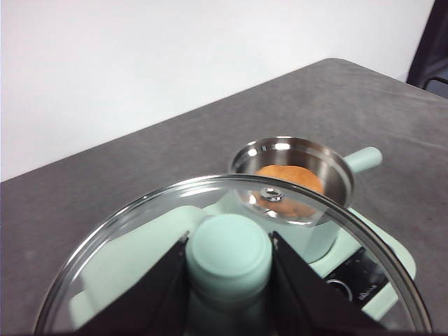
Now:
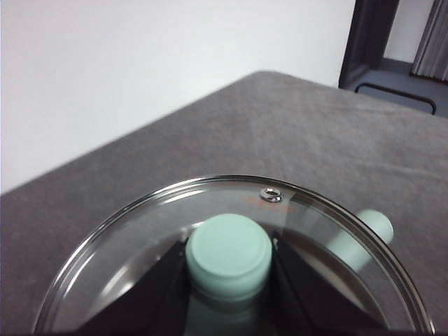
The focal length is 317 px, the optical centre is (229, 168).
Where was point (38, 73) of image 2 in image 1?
[184, 51]
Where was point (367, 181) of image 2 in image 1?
[392, 147]
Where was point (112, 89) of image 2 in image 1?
[222, 64]
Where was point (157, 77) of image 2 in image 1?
[251, 58]
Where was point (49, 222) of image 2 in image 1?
[181, 142]
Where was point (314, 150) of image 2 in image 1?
[359, 122]
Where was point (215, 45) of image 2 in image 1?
[297, 36]
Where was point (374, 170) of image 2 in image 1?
[401, 141]
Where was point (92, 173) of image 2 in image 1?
[204, 119]
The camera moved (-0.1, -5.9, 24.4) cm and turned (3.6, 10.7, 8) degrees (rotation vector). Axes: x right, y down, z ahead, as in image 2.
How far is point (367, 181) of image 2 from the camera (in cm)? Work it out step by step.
Same point in image 1: (392, 147)
Lens distortion: small
Without the rotation = (392, 147) rotated by (-3.6, -10.7, -8) degrees = (320, 151)
Disparity in x = 320 − 367 = -47 px
Pixels from centre = 320 − 229 = 91 px
Depth = (focal length × move right − pixels from centre × move ahead) / disparity = (317 × (-0.1) − 91 × 24.4) / (-47) = (-31.7 − 2220.4) / (-47) = -2252.1 / (-47) = 47.9 cm
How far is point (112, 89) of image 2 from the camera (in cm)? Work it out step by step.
Same point in image 1: (222, 64)
Lens distortion: small
Without the rotation = (222, 64) rotated by (-3.6, -10.7, -8) degrees = (149, 89)
Disparity in x = 149 − 112 = 37 px
Pixels from centre = 149 − 229 = -80 px
Depth = (focal length × move right − pixels from centre × move ahead) / disparity = (317 × (-0.1) − (-80) × 24.4) / 37 = (-31.7 − (-1952)) / 37 = 1920.3 / 37 = 51.9 cm
